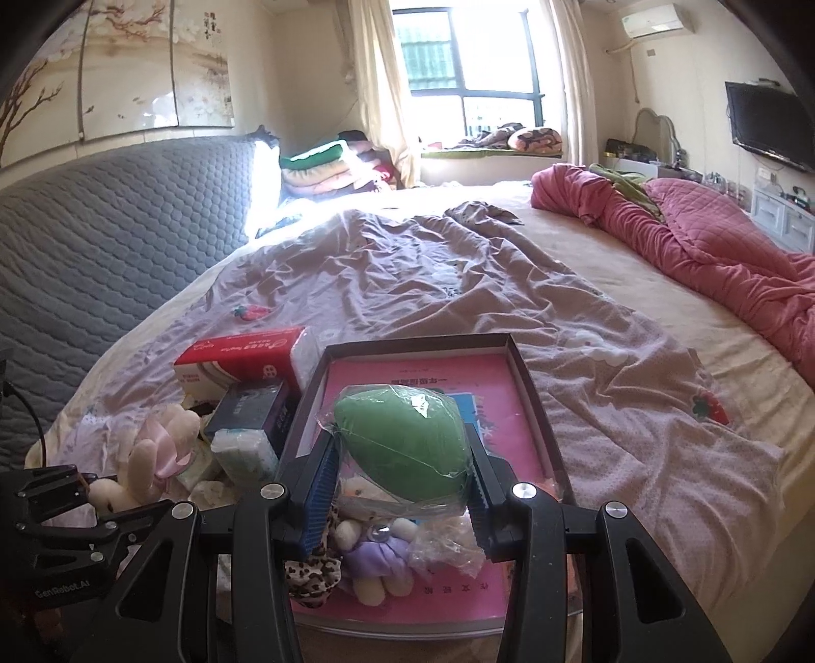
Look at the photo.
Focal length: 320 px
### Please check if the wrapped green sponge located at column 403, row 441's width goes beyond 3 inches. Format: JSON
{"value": false}

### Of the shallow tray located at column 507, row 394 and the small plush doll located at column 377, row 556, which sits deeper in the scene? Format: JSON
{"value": "shallow tray"}

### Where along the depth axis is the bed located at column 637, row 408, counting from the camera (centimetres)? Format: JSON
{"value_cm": 26.3}

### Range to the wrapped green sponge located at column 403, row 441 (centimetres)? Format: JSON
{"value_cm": 9.7}

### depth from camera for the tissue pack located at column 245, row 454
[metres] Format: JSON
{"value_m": 0.218}

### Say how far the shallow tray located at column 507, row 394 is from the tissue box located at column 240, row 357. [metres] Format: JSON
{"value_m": 0.284}

